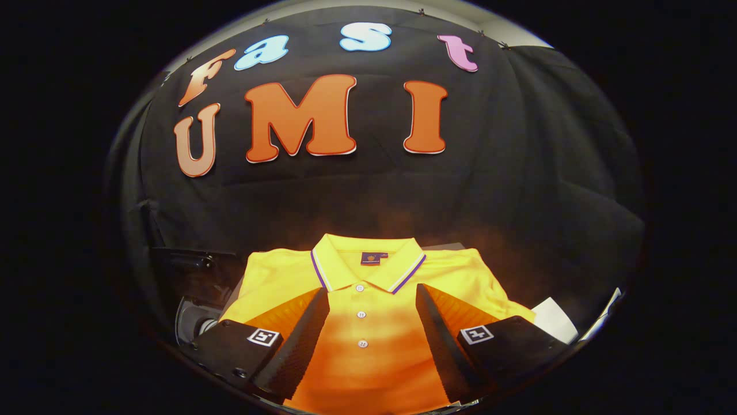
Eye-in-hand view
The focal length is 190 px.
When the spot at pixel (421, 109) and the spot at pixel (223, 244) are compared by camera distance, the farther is the spot at pixel (223, 244).
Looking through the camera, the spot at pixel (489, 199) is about twenty-nine inches away.
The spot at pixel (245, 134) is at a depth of eighteen inches.
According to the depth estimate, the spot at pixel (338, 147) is twenty-two inches from the camera.
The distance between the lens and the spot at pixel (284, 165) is twenty-one inches.
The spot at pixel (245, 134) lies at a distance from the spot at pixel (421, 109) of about twenty-four inches.
